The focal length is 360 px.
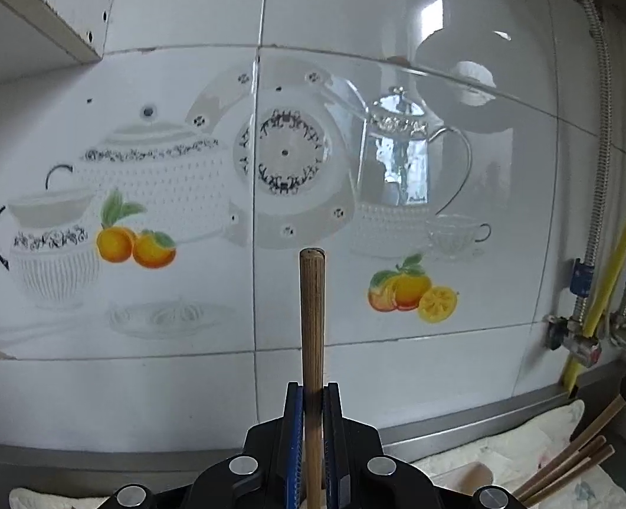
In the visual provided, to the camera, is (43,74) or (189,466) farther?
(189,466)

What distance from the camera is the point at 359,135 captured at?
286mm

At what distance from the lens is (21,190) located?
221mm

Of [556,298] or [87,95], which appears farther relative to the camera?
[556,298]

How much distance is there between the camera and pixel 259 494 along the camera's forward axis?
0.066 metres

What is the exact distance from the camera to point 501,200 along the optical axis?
335mm

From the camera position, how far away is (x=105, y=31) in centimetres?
21.1

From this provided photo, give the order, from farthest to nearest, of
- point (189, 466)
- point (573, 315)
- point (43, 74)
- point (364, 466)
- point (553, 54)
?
point (573, 315) → point (553, 54) → point (189, 466) → point (43, 74) → point (364, 466)

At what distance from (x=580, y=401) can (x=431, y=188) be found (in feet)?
1.385

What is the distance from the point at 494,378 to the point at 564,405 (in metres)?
0.158

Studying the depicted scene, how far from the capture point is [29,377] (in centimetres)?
25.0

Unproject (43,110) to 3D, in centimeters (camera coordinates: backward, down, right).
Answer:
(-21.4, -12.2, -21.1)

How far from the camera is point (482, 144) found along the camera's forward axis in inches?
12.43

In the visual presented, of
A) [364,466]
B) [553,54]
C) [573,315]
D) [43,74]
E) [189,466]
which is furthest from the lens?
[573,315]

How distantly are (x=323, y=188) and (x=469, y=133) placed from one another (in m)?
0.155

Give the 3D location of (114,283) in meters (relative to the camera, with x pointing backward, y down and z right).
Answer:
(-0.259, 0.019, -0.159)

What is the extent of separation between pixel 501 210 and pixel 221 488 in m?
0.360

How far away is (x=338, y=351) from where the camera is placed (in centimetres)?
32.4

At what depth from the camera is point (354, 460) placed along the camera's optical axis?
0.244 feet

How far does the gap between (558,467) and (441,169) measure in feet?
0.908

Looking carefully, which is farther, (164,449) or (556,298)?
(556,298)

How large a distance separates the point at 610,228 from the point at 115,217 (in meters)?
0.596

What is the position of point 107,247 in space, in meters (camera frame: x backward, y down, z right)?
(-0.253, -0.010, -0.160)
